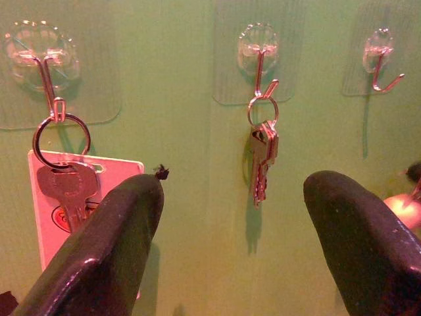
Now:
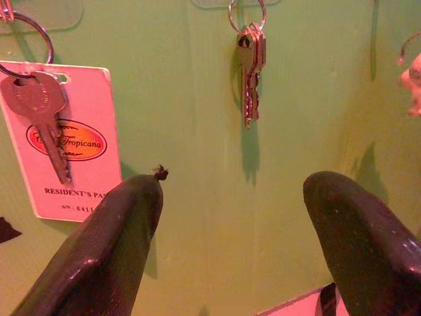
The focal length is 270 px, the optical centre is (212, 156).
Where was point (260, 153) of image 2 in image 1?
[263, 226]
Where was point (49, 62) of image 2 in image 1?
[85, 152]
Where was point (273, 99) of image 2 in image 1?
[277, 179]
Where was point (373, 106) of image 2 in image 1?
[364, 185]
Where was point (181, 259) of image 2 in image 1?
out of view
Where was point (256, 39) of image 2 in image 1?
[271, 138]
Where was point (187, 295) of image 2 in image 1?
out of view
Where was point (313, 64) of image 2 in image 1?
[314, 150]
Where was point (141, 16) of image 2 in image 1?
[171, 111]
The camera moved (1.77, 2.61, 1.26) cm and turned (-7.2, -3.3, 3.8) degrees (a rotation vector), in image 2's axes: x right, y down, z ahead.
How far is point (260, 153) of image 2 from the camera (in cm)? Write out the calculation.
In image 1: (263, 226)
Lens distortion: small
Without the rotation = (263, 226) rotated by (7.2, 3.3, -3.8) degrees = (281, 187)
Shift in y = 187 - 153 = 34 px
Pixels from centre = 187 - 156 = 31 px
Depth = (focal length * move down - pixels from centre * move ahead) / shift = (270 * 2.61 - 31 * 1.26) / 34 = (704.7 - 39.06) / 34 = 665.64 / 34 = 19.6 cm
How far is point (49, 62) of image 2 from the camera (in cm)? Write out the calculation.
In image 1: (85, 152)
Lens distortion: small
Without the rotation = (85, 152) rotated by (7.2, 3.3, -3.8) degrees = (102, 126)
Shift in y = 126 - 62 = 64 px
Pixels from centre = 126 - 156 = -30 px
Depth = (focal length * move down - pixels from centre * move ahead) / shift = (270 * 2.61 - (-30) * 1.26) / 64 = (704.7 - (-37.8)) / 64 = 742.5 / 64 = 11.6 cm
